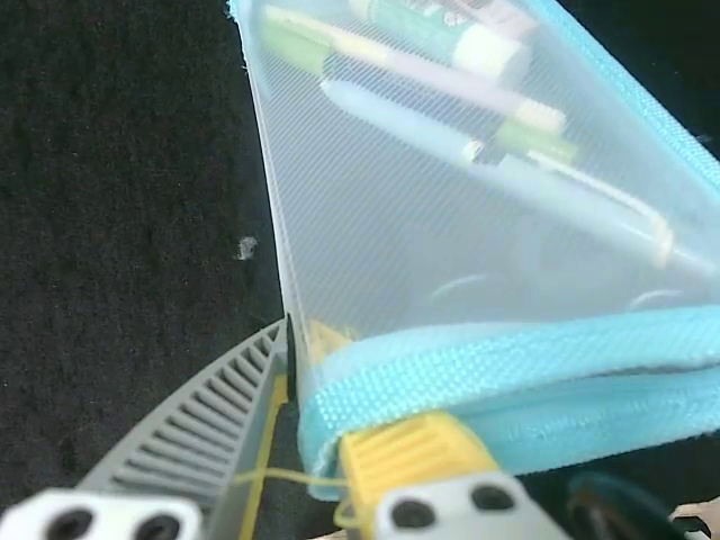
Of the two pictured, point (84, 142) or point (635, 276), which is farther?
point (84, 142)

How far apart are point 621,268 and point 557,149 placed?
4.6cm

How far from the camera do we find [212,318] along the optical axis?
0.892ft

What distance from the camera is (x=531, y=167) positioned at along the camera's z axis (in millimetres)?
174

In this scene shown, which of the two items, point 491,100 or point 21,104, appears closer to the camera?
point 491,100

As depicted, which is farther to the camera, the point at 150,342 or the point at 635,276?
the point at 150,342

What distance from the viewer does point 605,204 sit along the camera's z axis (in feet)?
0.539

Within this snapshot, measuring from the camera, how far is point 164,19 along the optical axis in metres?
0.271

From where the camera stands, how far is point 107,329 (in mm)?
276

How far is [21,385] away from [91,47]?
0.188m

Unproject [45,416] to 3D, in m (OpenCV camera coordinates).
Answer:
(-0.172, 0.077, 0.279)

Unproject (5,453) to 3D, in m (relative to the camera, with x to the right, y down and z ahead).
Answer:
(-0.197, 0.099, 0.281)

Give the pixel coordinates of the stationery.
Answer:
[433, 84]

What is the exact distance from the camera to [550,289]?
0.515 feet

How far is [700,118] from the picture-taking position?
25.6cm

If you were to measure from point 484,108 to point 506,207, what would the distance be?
0.129 ft

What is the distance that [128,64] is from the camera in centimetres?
27.2

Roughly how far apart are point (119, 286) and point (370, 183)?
0.168 m
